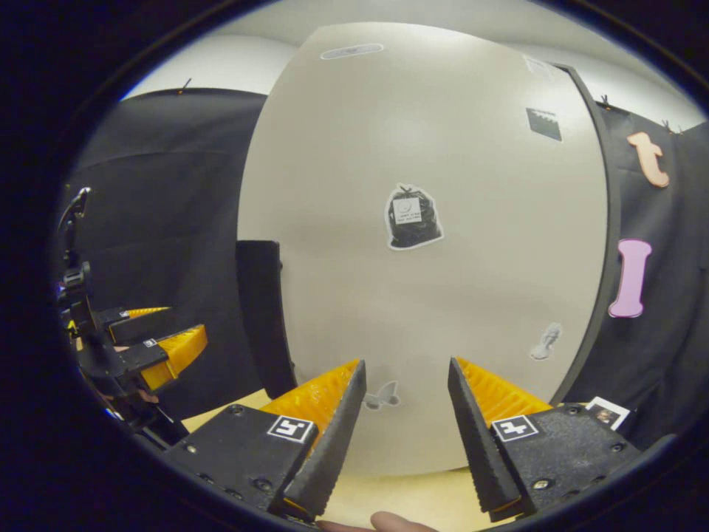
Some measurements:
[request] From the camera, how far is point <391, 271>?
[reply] 23.8 centimetres
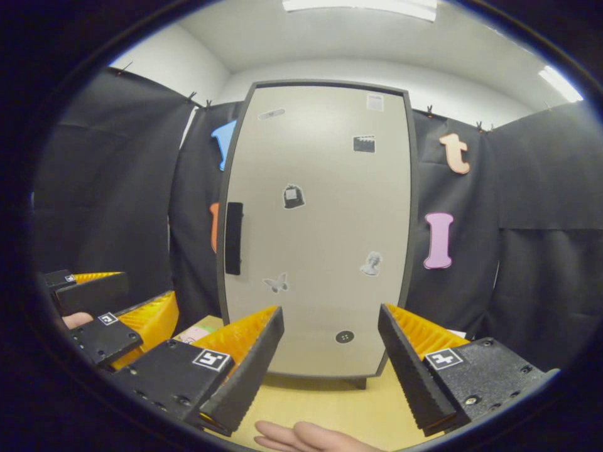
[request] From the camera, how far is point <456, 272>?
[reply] 73.6 centimetres
